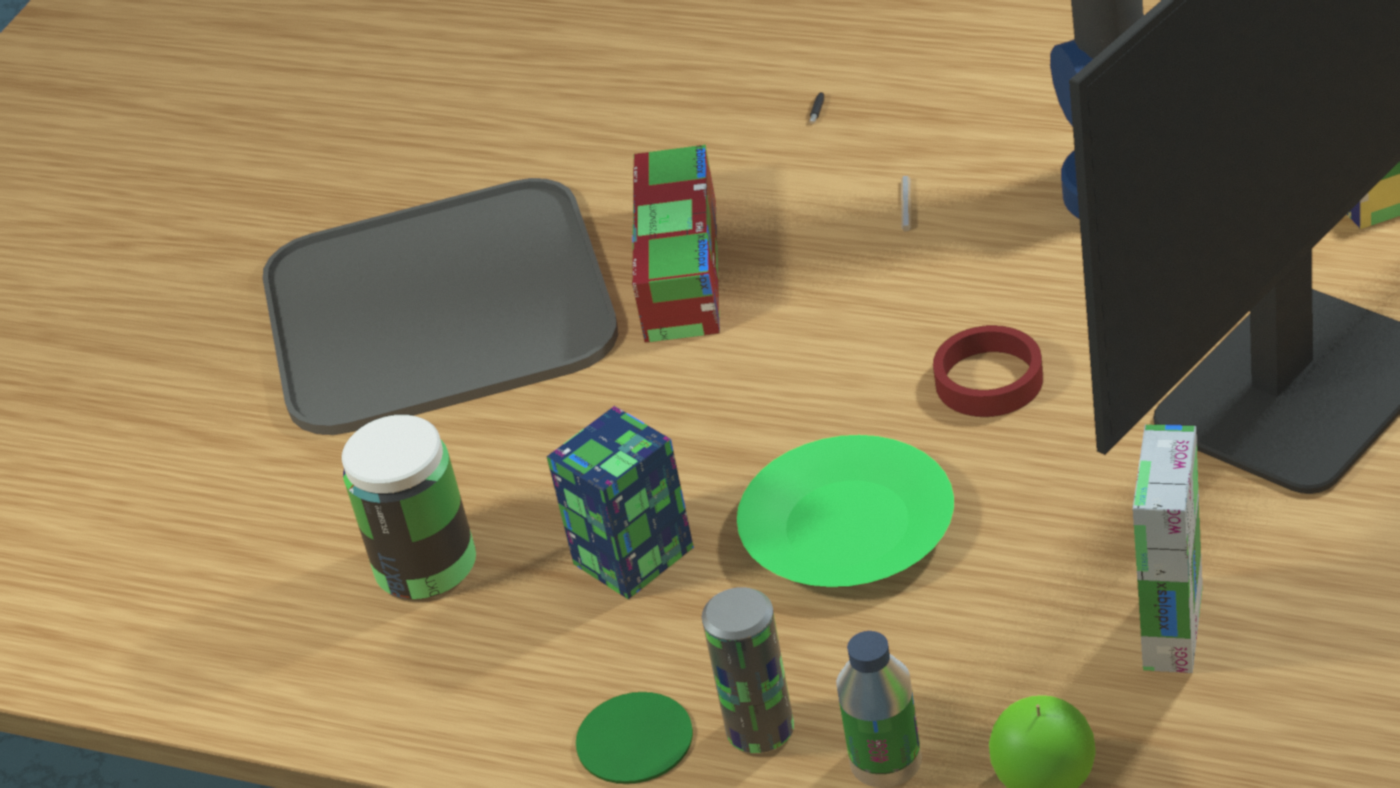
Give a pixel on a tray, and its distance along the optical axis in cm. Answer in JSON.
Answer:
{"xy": [436, 306], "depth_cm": 256.4}

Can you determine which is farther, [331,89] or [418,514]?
[331,89]

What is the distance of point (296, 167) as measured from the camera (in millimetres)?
2775

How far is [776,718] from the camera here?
2069 millimetres

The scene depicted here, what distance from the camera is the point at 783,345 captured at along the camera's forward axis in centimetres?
245.1

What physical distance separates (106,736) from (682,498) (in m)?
0.502

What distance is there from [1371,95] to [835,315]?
1.721 ft

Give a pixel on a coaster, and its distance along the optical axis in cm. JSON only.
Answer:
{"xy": [634, 737], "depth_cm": 211.8}

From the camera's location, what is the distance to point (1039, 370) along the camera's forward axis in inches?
92.21

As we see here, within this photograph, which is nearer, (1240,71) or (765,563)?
(1240,71)

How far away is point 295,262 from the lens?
2649 millimetres

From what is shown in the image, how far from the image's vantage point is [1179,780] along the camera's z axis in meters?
2.012

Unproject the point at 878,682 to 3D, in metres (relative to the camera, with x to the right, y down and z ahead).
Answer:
(0.129, 0.209, 1.988)

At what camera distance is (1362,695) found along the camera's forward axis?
204.7 cm

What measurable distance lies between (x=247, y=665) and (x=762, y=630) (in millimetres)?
481

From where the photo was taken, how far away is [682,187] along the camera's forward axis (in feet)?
8.316

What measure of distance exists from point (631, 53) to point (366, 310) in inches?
17.76

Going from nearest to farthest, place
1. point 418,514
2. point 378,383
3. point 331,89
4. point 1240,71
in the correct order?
point 1240,71
point 418,514
point 378,383
point 331,89

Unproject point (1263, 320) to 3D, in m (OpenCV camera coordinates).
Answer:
(0.460, -0.060, 2.246)
